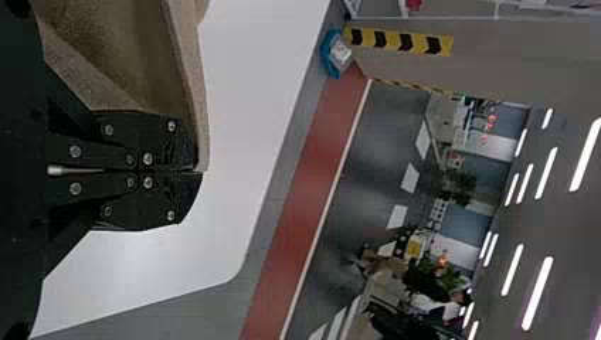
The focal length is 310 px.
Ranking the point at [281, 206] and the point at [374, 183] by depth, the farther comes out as the point at [374, 183].
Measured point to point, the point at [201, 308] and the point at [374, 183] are 3.3 m apart.
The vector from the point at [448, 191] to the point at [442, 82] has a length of 12.1 m.
